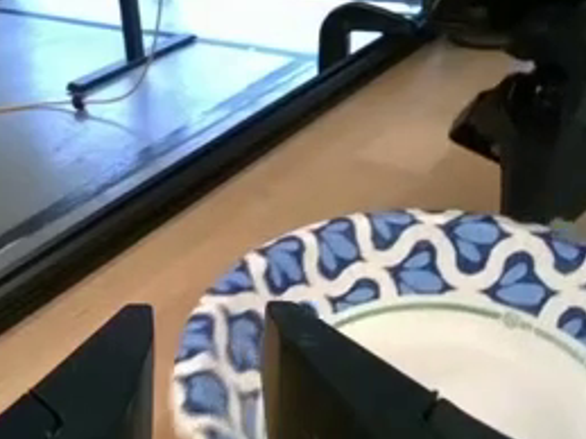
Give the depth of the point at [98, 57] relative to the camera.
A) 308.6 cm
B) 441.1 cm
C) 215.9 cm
A) 308.6 cm
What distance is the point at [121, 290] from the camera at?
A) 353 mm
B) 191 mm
A) 353 mm
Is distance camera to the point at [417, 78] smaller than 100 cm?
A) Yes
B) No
A) Yes
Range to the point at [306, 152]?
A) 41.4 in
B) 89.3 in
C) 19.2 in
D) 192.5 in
C) 19.2 in
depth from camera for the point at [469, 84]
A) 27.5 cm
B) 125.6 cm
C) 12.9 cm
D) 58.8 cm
D) 58.8 cm
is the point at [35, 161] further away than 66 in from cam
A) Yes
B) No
A) Yes
